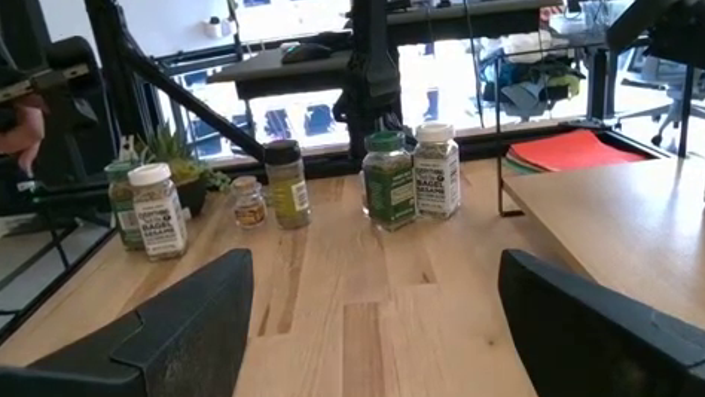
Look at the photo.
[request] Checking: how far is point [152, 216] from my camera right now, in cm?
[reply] approx. 54 centimeters
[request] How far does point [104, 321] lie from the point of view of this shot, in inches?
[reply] approx. 18 inches
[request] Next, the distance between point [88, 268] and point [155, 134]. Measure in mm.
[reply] approx. 213 millimeters
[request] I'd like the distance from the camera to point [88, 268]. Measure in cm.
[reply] approx. 56 centimeters
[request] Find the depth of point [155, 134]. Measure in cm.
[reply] approx. 68 centimeters
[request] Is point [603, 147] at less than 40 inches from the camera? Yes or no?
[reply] yes
